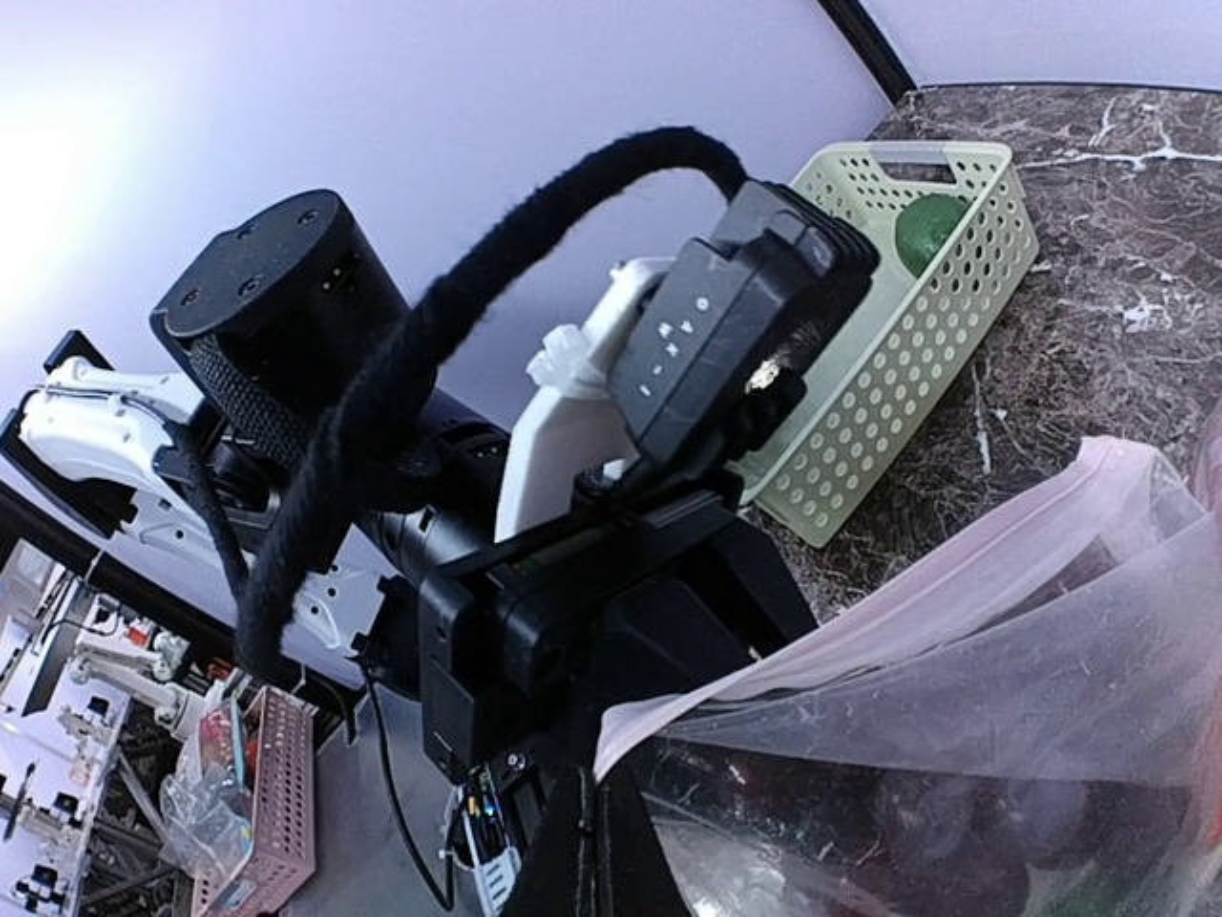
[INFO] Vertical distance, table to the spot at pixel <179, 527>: 30.0 centimeters
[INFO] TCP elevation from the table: 24.5 centimeters
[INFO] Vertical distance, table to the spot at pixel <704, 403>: 25.7 centimeters
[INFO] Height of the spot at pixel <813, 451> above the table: 6.6 centimeters
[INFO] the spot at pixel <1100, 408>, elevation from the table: 0.0 centimeters
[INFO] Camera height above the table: 31.9 centimeters
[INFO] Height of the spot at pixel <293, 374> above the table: 30.8 centimeters
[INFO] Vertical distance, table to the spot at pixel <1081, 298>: 0.0 centimeters
